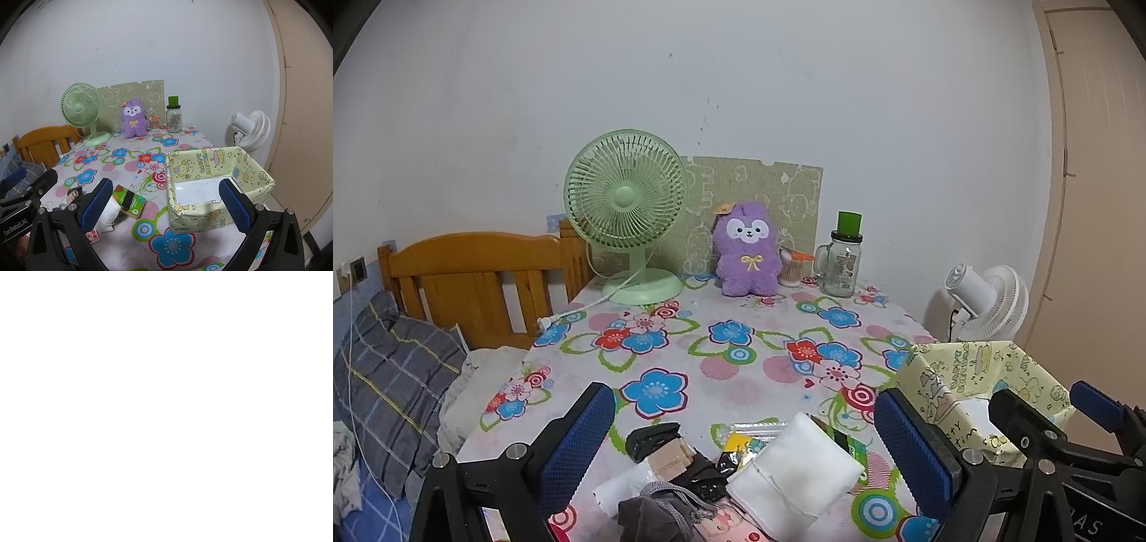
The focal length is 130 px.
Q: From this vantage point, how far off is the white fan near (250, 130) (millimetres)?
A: 662 mm
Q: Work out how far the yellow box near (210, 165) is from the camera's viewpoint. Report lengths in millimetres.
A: 300 mm
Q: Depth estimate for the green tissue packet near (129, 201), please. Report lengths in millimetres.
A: 241 mm
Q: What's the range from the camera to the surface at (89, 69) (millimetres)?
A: 574 mm
